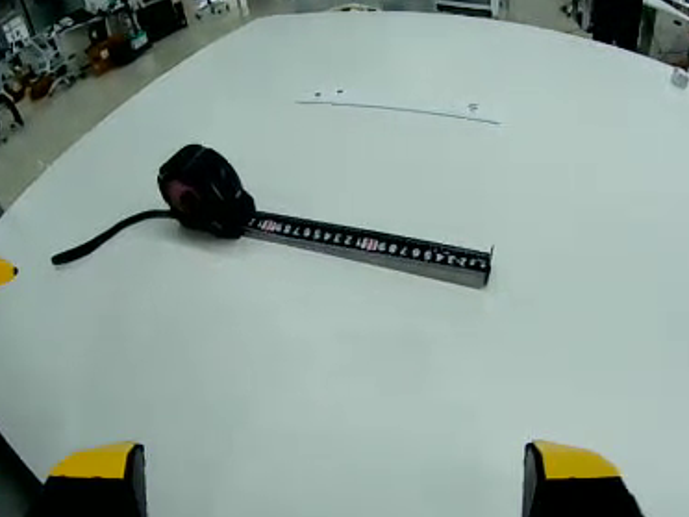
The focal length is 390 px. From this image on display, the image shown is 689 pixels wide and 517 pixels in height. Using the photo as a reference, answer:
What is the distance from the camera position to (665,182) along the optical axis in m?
0.372

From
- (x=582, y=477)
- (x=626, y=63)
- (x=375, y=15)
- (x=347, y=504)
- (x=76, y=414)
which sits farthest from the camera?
(x=375, y=15)

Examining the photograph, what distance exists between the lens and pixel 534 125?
46.4 centimetres

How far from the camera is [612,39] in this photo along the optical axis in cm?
206.1

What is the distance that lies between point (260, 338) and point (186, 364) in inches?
2.50

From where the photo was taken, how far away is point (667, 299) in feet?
0.877

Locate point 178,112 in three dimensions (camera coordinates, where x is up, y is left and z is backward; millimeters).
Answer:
(255, 286, -605)

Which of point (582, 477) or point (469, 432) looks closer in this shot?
point (582, 477)

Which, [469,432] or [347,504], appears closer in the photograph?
[347,504]

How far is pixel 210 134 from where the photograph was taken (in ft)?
1.721

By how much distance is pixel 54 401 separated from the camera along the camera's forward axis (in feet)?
0.859

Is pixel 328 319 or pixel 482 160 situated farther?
pixel 482 160

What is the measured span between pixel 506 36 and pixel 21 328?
1.026 m

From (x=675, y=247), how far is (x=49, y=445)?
62.4 centimetres

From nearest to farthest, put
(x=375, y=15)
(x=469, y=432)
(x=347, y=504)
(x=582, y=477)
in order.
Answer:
(x=582, y=477) < (x=347, y=504) < (x=469, y=432) < (x=375, y=15)

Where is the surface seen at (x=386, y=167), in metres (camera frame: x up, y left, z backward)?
(0.099, -0.046, -0.420)

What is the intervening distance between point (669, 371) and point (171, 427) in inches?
15.28

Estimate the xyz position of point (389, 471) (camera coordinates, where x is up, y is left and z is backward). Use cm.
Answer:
(-13.2, -2.9, -21.7)

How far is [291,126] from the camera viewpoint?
0.505 m

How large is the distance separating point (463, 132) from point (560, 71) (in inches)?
13.78

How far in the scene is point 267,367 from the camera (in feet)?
0.902

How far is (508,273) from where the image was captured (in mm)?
308

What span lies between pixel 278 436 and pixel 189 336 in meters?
0.116
